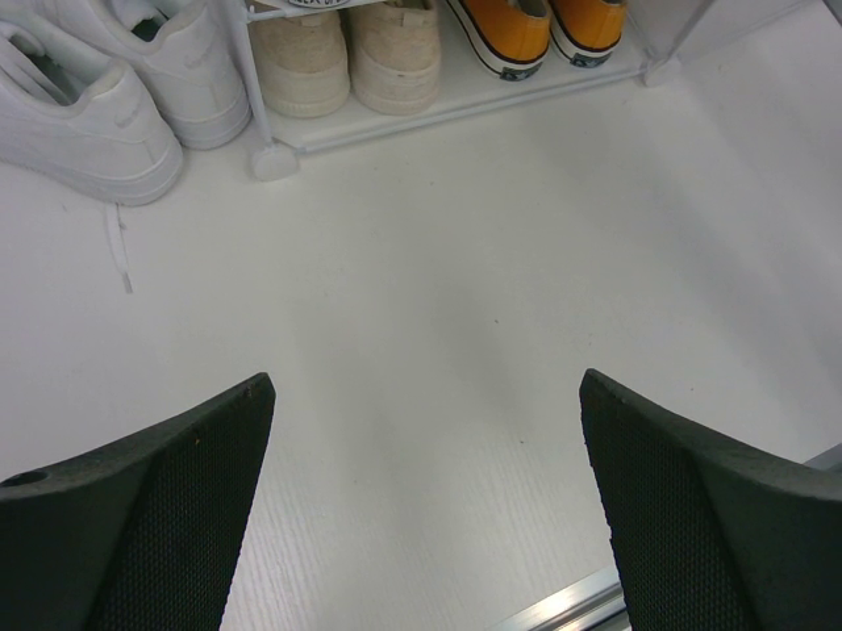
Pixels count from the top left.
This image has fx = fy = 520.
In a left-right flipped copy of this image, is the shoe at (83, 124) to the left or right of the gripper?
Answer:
Right.
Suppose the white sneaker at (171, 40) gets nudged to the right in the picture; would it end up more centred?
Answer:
Yes.
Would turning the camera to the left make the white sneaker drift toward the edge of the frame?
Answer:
No.
